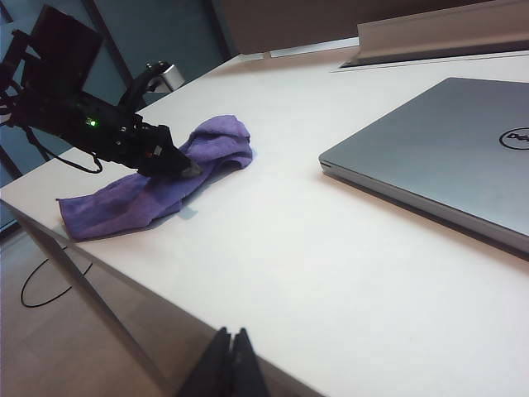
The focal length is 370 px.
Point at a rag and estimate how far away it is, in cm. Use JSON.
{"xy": [125, 202], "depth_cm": 50.1}
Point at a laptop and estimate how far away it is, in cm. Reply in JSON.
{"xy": [446, 158], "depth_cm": 34.6}
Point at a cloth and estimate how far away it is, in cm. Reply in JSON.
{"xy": [169, 192], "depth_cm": 46.6}
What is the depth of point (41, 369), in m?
1.334
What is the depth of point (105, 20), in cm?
272.0
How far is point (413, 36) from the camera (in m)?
0.712
